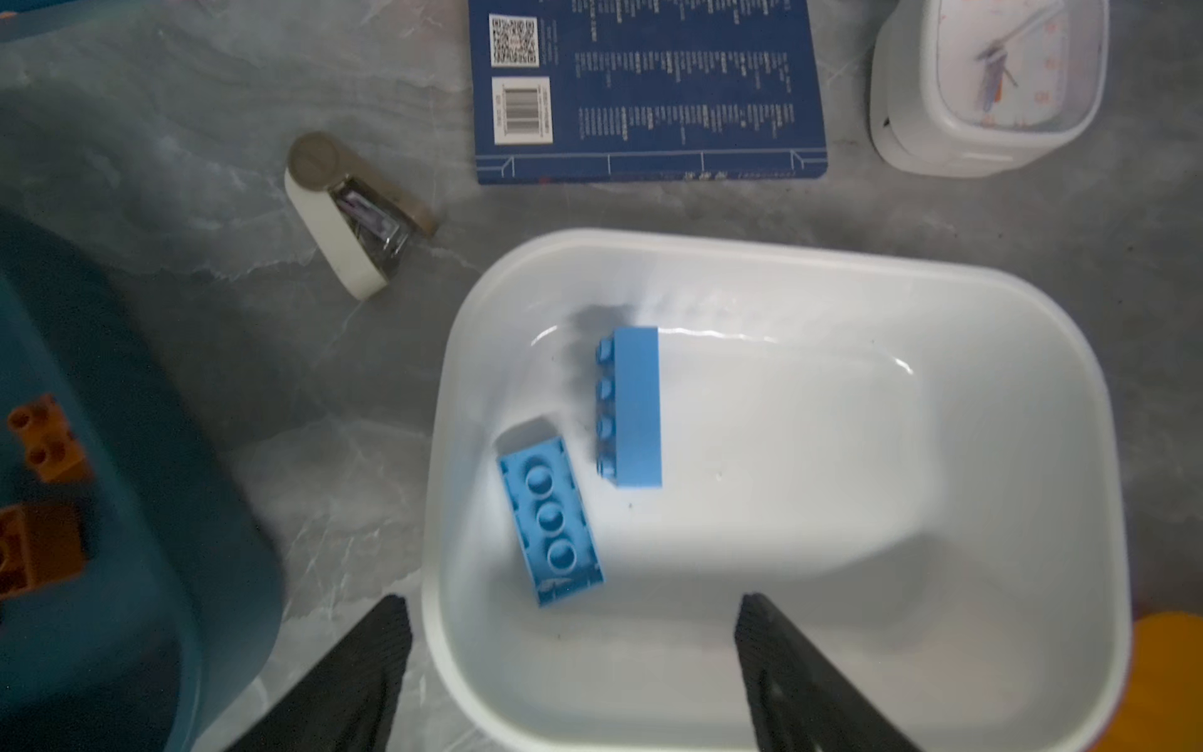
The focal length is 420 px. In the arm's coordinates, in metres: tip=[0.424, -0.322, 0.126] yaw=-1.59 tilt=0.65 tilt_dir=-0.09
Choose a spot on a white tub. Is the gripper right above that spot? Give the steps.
White tub: at (976, 293)
Where the gripper would land: (564, 543)
Gap right in the picture: about 0.165 m
Gap up in the picture: about 0.094 m
Picture right, in the arm's axes = (cos(yaw), sin(yaw)) = (cos(-1.59), sin(-1.59)) = (-0.019, -1.000)
Picture up, in the arm's axes = (-sin(yaw), cos(yaw)) = (1.000, -0.019)
Move = gap right * picture right + gap up * picture up = 0.165 * (-0.019, -1.000) + 0.094 * (1.000, -0.019) = (0.091, -0.167) m
Target = tip + move = (0.424, -0.322) + (0.091, -0.167) = (0.515, -0.489) m
Length of the move = sqrt(0.091^2 + (-0.167)^2) = 0.190 m
Lined up (within 0.02 m)? 0.190 >= 0.02, so no
